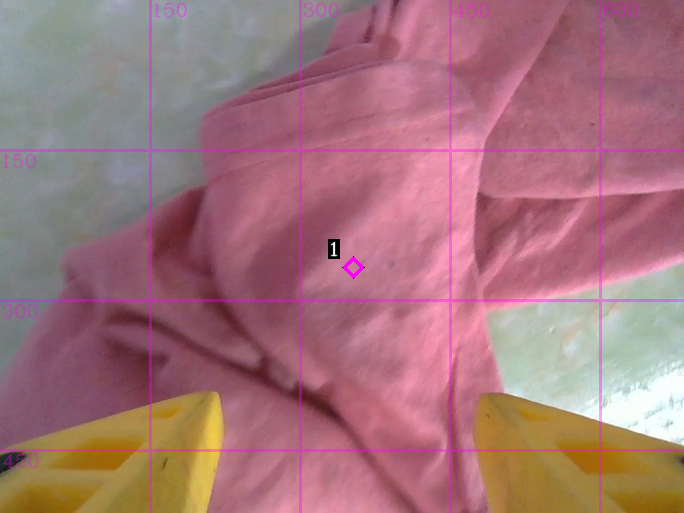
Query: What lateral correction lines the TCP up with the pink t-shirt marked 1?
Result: right by 2 millimeters
